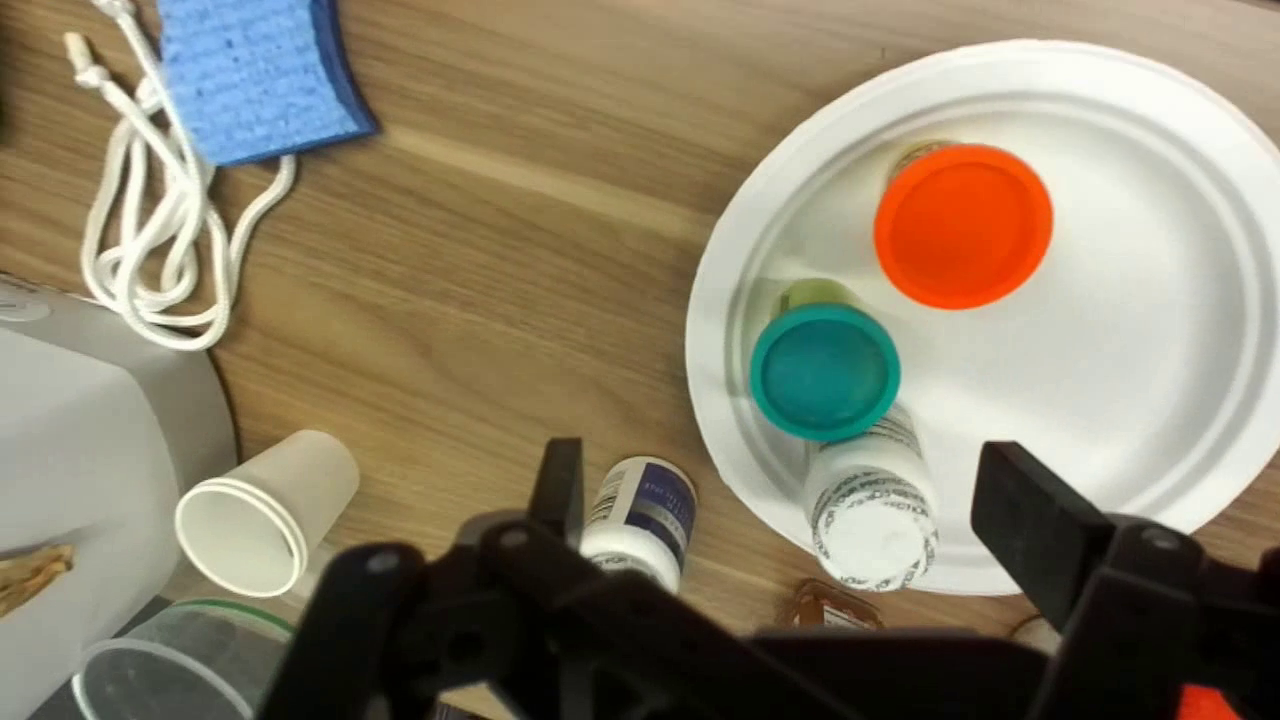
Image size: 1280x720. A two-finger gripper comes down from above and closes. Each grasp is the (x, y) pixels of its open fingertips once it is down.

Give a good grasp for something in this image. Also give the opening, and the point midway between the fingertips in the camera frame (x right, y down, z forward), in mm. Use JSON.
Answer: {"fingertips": [[829, 221], [1070, 207]], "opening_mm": 76, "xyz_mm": [102, -51, 247]}

